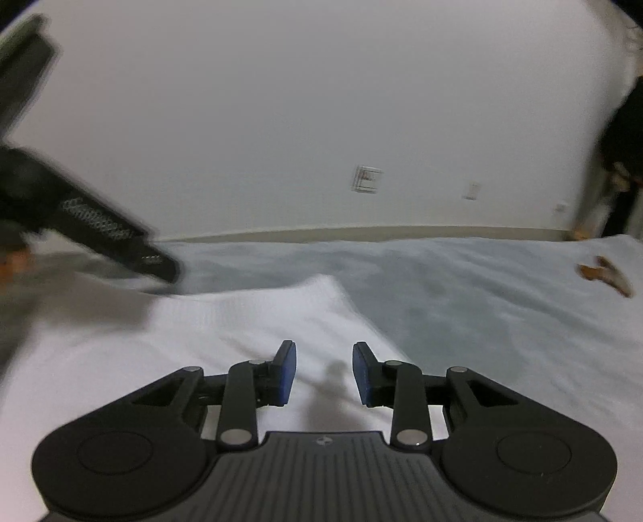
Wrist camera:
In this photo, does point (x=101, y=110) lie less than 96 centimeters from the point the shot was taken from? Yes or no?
yes
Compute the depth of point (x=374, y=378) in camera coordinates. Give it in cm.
roughly 9.7 centimeters
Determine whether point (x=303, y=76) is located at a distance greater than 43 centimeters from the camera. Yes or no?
yes
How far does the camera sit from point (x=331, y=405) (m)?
roughly 0.166 meters
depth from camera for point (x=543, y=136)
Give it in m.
roughly 1.055 meters
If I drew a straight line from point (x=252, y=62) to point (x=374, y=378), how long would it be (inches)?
roughly 32.9 inches
